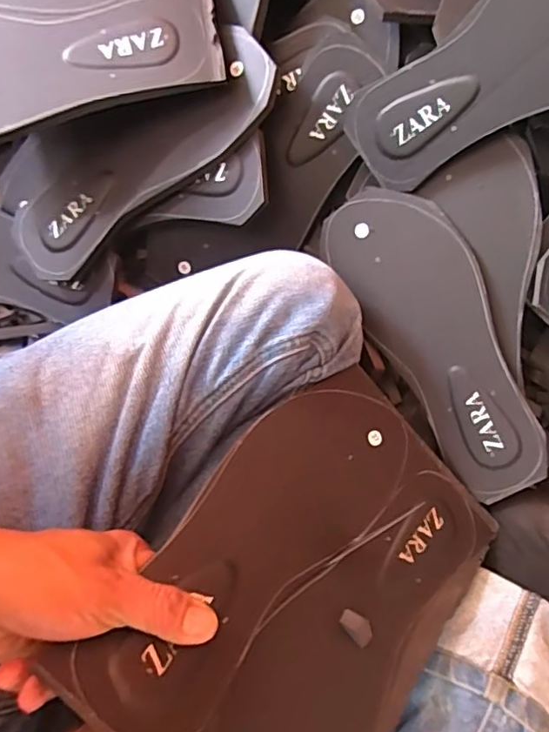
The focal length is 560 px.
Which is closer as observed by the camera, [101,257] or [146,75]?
[146,75]

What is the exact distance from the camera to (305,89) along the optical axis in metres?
0.43

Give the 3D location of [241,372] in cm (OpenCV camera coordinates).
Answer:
(-2.0, 0.4, 36.7)

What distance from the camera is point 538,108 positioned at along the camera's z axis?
34.8 centimetres

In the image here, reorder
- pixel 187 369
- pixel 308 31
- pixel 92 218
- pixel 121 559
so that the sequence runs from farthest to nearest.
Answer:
pixel 92 218 → pixel 308 31 → pixel 187 369 → pixel 121 559

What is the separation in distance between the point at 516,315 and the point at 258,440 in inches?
8.35

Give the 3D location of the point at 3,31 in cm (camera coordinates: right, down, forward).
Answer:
(-19.1, -23.9, 41.9)

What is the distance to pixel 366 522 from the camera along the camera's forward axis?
372 mm

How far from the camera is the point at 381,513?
1.241 feet

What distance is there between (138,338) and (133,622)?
0.576ft

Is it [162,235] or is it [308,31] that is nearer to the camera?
[308,31]

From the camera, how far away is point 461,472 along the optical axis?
16.40 inches

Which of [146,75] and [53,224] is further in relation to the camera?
[53,224]

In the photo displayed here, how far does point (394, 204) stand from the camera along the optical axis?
1.377 feet

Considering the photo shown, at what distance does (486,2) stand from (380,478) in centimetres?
32.3

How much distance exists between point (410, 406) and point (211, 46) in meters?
0.31

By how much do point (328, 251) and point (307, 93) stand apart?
0.401 feet

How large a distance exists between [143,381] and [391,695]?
0.25m

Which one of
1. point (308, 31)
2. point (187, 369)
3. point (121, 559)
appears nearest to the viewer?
point (121, 559)

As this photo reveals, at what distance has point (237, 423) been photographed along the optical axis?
38.5 centimetres

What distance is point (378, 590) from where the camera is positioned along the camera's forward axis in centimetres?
36.2

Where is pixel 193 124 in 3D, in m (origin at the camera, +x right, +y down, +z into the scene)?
(-0.060, -0.185, 0.434)

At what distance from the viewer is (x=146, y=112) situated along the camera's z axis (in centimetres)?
44.9
